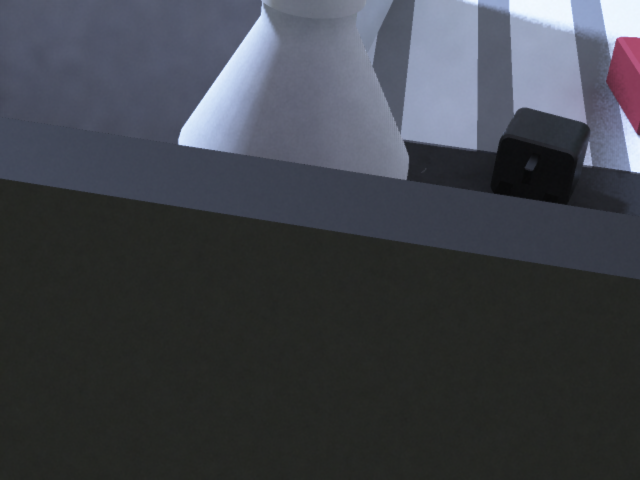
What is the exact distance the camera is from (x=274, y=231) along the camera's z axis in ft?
0.748

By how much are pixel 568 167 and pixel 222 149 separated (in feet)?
0.987

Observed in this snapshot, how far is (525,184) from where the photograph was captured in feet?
2.152

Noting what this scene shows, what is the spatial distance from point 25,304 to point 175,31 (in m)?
0.400

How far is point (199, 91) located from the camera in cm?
64.1

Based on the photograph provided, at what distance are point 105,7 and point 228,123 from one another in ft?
0.893

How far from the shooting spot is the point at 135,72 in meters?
0.644

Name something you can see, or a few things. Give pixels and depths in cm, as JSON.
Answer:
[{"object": "charger", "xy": [540, 157], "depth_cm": 64.5}]

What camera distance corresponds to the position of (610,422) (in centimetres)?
24.0

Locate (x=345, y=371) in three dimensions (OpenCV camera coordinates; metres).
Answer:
(0.004, 0.023, 0.242)

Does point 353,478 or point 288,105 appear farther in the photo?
point 288,105

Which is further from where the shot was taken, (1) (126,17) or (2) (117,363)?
(1) (126,17)

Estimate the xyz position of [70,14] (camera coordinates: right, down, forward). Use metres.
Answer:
(-0.114, -0.103, 0.636)

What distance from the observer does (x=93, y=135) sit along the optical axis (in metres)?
0.244

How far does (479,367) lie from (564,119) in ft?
1.457

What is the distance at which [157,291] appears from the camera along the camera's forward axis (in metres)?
0.238

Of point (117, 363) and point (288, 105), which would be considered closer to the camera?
point (117, 363)

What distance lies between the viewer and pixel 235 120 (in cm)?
37.7
